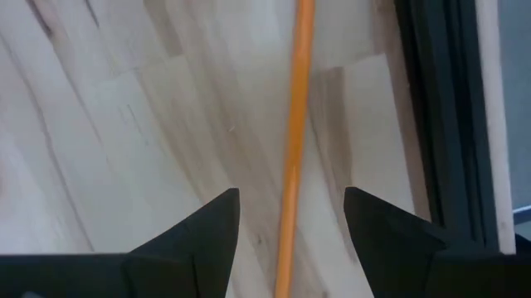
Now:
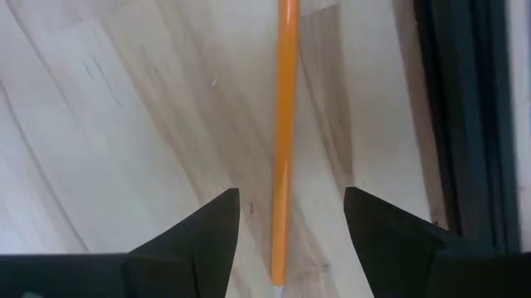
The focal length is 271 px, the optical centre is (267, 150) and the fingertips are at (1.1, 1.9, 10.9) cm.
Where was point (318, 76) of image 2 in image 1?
[323, 125]
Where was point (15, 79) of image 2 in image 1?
[56, 119]
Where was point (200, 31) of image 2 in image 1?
[222, 86]
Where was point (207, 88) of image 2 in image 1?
[225, 132]
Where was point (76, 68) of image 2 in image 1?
[111, 112]
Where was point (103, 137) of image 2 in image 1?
[127, 169]
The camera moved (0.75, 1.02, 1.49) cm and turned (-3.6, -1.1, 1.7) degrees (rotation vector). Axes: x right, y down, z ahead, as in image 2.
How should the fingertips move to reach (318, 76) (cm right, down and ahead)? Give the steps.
Same point in image 1: (323, 125)
Lens distortion: small
Without the rotation = (323, 125) rotated by (3.6, 1.1, -1.7) degrees = (328, 106)
Disparity in y = 106 - 76 = 30 px
Pixels from centre = 106 - 150 = -44 px
Depth = (focal length * move down - pixels from centre * move ahead) / disparity = (271 * 1.02 - (-44) * 1.49) / 30 = (276.42 - (-65.56)) / 30 = 341.98 / 30 = 11.4 cm
Right of the camera = (x - centre x) * depth / focal length = (318 - 267) * 11.4 / 271 = 2.1 cm
Down from the camera = (y - centre y) * depth / focal length = (76 - 150) * 11.4 / 271 = -3.1 cm
From the fingertips = (right, down, depth) - fingertips = (2.1, -3.1, 11.4) - (1.1, 1.9, 10.9) = (1.0, -5.0, 0.5) cm
Is that point where the fingertips would close? no
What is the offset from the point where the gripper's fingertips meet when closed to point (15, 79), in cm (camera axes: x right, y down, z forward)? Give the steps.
Same point in image 1: (56, 119)
Lens distortion: small
Without the rotation = (56, 119) rotated by (3.6, 1.1, -1.7) degrees = (61, 108)
Disparity in x = 61 - 15 = 46 px
Pixels from centre = 61 - 267 = -206 px
Depth = (focal length * move right - pixels from centre * move ahead) / disparity = (271 * 0.75 - (-206) * 1.49) / 46 = (203.25 - (-306.94)) / 46 = 510.19 / 46 = 11.1 cm
Right of the camera = (x - centre x) * depth / focal length = (15 - 267) * 11.1 / 271 = -10.3 cm
Down from the camera = (y - centre y) * depth / focal length = (79 - 150) * 11.1 / 271 = -2.9 cm
From the fingertips = (right, down, depth) - fingertips = (-10.3, -2.9, 11.1) - (1.1, 1.9, 10.9) = (-11.4, -4.8, 0.2) cm
Is that point where the fingertips would close? no
